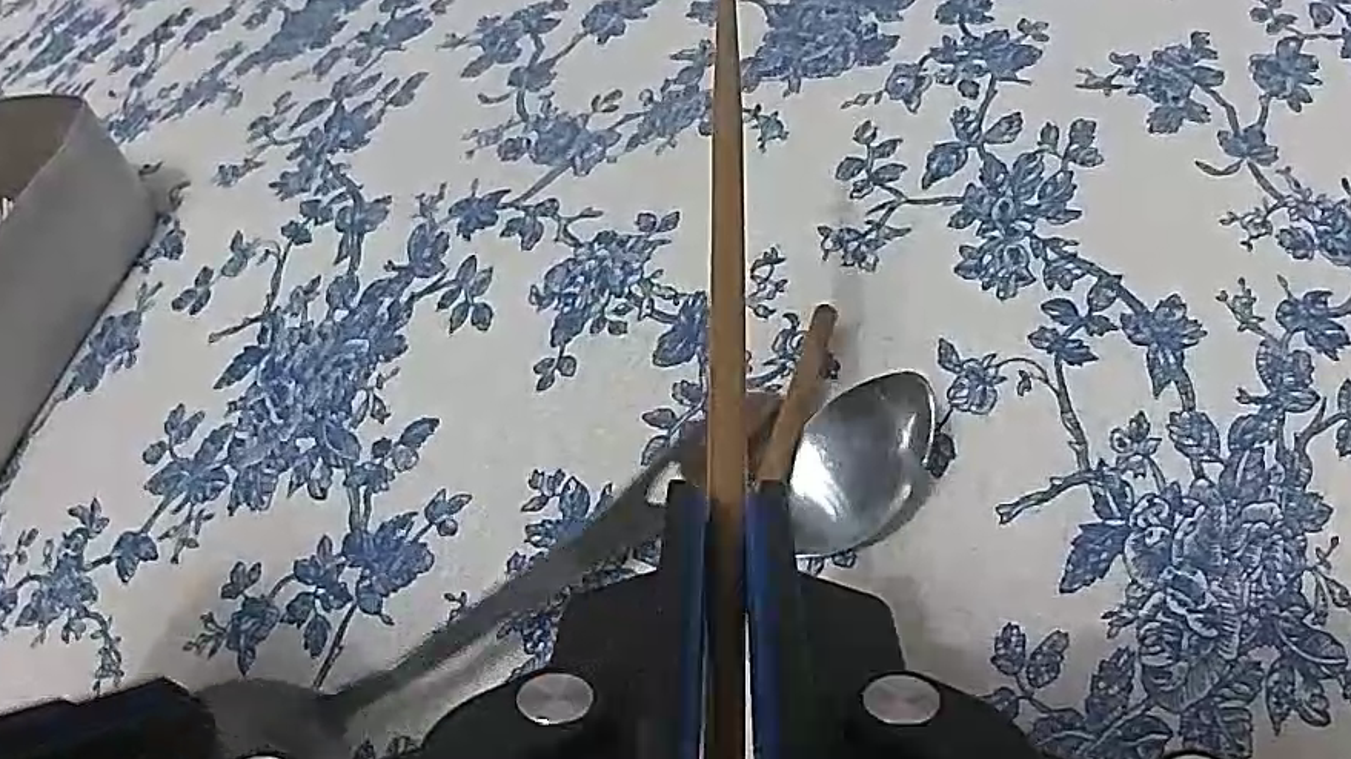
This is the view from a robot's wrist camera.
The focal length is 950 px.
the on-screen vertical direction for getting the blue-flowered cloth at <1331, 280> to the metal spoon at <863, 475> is down
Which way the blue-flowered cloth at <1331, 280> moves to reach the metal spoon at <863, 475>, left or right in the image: left.
